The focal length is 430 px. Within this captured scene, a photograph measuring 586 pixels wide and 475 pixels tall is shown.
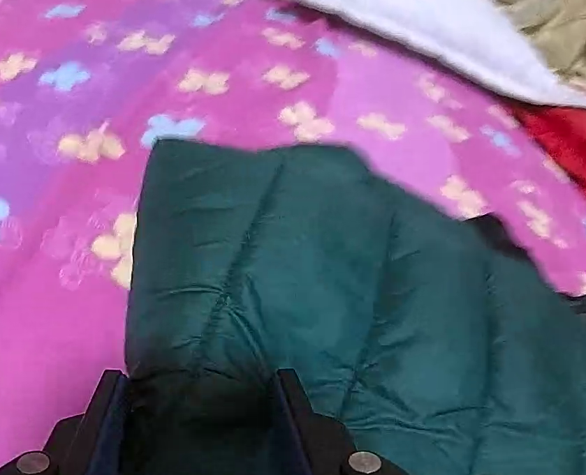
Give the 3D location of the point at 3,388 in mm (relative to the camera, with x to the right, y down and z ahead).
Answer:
(-108, 57, 128)

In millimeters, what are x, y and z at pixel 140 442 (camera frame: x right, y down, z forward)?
(-40, 57, 103)

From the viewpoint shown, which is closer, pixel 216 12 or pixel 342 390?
pixel 342 390

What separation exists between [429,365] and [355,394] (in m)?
0.029

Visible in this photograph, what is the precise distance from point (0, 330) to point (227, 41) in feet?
1.061

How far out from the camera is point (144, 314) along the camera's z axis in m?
0.124

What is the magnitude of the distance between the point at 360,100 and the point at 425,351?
27.0cm

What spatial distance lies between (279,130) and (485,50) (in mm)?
361

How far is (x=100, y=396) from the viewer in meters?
0.090

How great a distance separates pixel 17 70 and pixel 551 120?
0.573 metres

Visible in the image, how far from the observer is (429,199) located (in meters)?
0.291

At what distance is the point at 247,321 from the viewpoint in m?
0.123

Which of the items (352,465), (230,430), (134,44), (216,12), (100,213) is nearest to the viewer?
(352,465)

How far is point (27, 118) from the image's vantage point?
23.1 centimetres

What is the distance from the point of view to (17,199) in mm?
187

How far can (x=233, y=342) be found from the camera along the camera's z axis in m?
0.119

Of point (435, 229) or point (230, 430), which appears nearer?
point (230, 430)

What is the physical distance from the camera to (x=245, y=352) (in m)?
0.118

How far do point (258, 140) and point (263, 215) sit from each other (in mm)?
137

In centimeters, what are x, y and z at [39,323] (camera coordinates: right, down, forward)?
(-10.3, 3.5, 15.1)

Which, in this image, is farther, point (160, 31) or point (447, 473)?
point (160, 31)

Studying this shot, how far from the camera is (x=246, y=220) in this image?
146mm

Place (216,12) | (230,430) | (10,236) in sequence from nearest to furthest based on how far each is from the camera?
1. (230,430)
2. (10,236)
3. (216,12)
